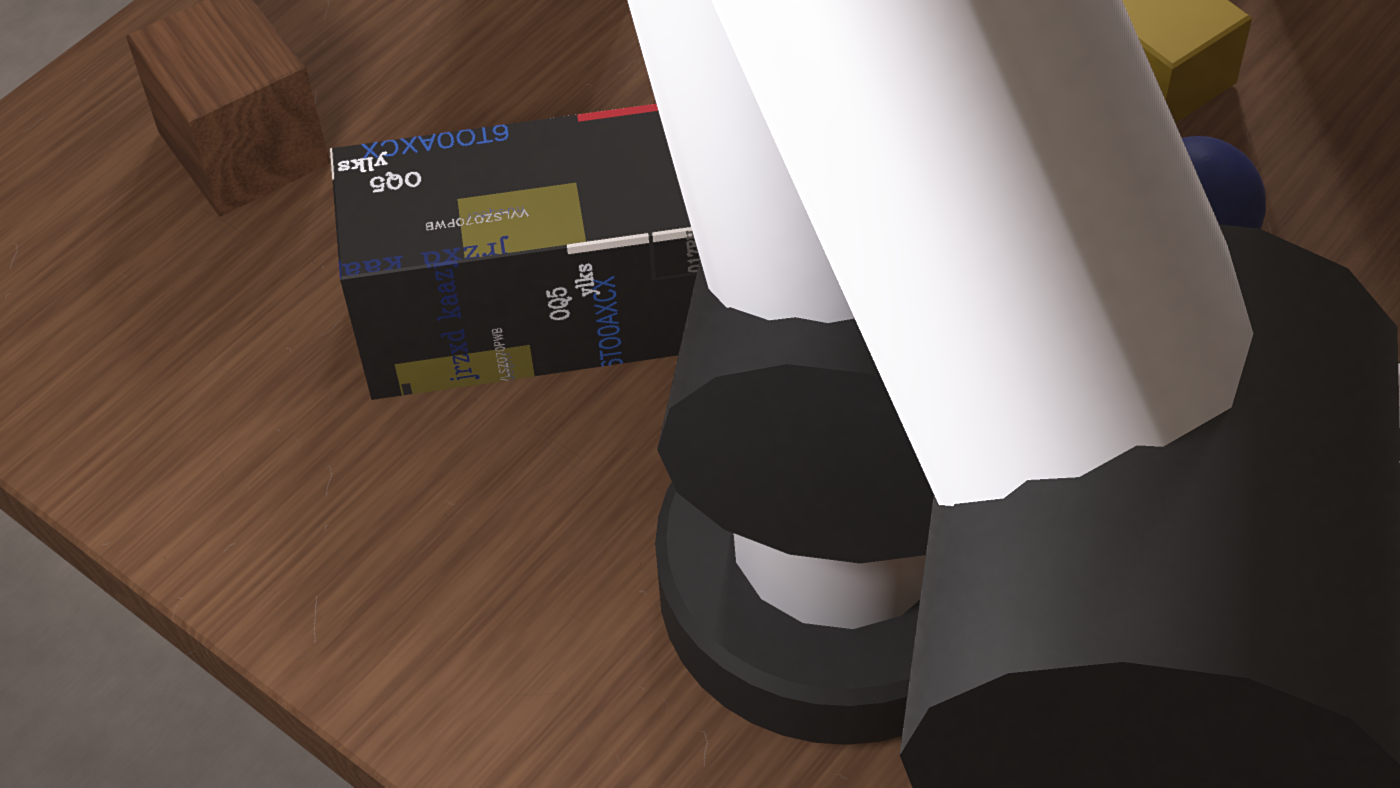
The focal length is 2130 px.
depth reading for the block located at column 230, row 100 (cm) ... 82
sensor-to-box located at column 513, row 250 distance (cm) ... 75
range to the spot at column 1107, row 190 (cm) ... 40
